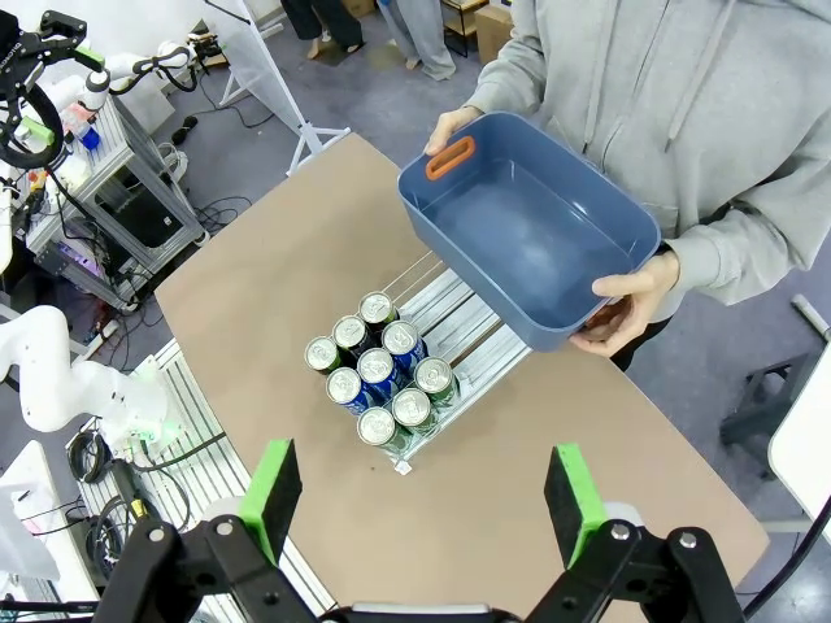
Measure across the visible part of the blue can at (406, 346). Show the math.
True size: about 4.8 cm
Edges: (393, 356), (420, 337)
Apparent size = sqrt((420 - 393)^2 + (356 - 337)^2) = 33 px
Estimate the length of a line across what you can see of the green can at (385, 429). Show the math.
True size: about 4.4 cm
Edges: (372, 444), (394, 420)
Apparent size = sqrt((394 - 372)^2 + (444 - 420)^2) = 33 px
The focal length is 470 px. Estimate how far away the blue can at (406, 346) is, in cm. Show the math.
Distance = focal length * true size / apparent size = 470 * 4.8 / 33 = 68.4 cm
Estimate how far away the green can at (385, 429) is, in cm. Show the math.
Distance = focal length * true size / apparent size = 470 * 4.4 / 33 = 62.7 cm
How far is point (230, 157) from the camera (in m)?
2.33
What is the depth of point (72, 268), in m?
1.62
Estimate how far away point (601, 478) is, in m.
0.66
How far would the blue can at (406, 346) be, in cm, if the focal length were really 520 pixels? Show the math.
Distance = focal length * true size / apparent size = 520 * 4.8 / 33 = 75.6 cm
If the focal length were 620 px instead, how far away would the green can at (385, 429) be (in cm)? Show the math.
Distance = focal length * true size / apparent size = 620 * 4.4 / 33 = 82.7 cm
